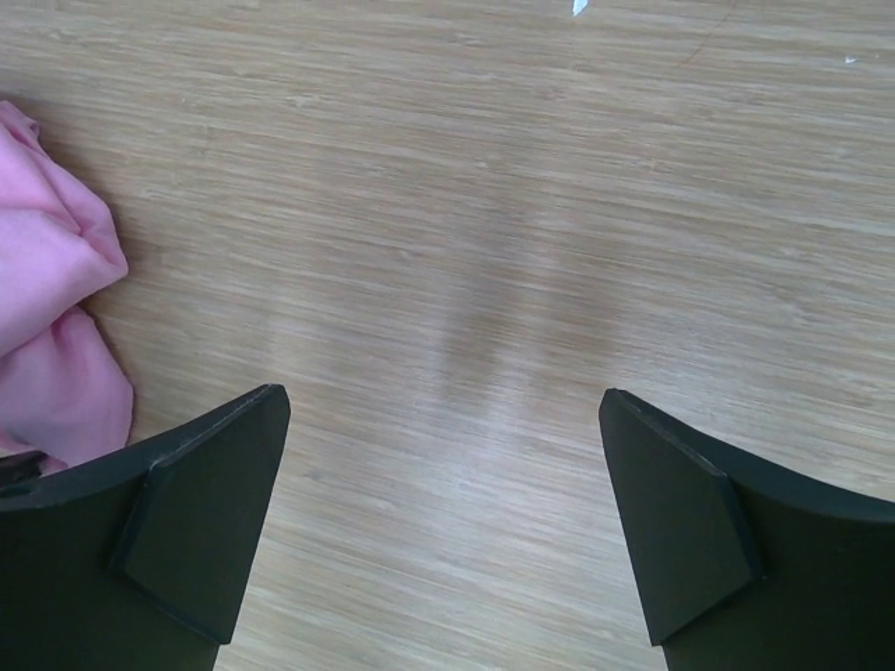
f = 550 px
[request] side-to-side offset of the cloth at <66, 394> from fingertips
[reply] left by 21.3 centimeters
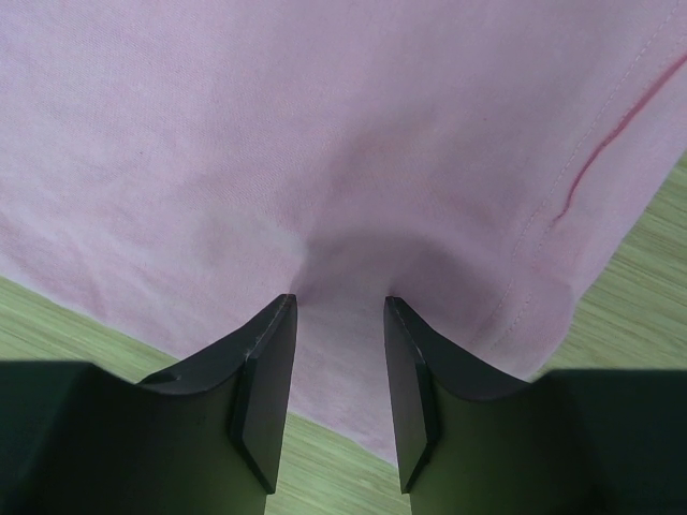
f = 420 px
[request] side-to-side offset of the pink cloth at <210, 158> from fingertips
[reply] left by 4.5 centimeters
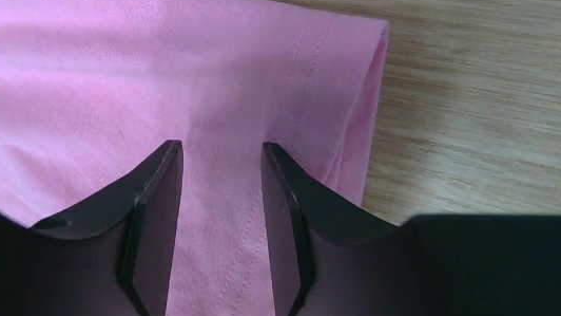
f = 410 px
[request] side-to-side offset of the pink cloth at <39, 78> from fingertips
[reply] left by 8.0 centimeters
